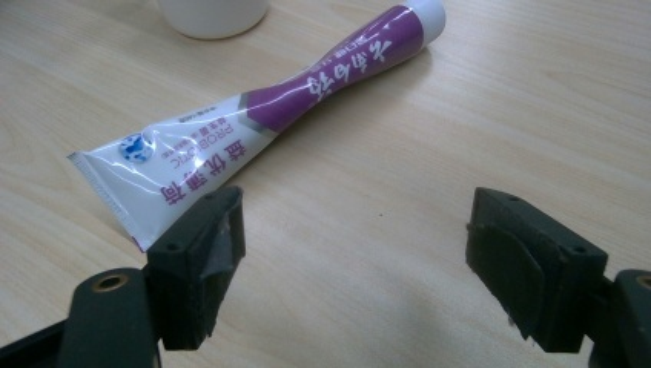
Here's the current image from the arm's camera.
Of the surface at [562, 161] and the surface at [599, 252], which lies nearer to the camera?
surface at [599, 252]
Of the surface at [20, 80] and the surface at [602, 144], which lies nearer to the camera?
surface at [602, 144]
Of the surface at [212, 198] and the surface at [358, 213], which lies nearer to the camera?
surface at [212, 198]
The surface at [20, 80] and the surface at [599, 252]: distance? (in centimetres) Just the number.
28.1
How far does the camera sit from the surface at [29, 266]? (in centimetres) Just the number.
13.8
Find the real distance, not the image one, between the surface at [212, 198] and the surface at [358, 213]. (in centimetres) Just the number.
7.6
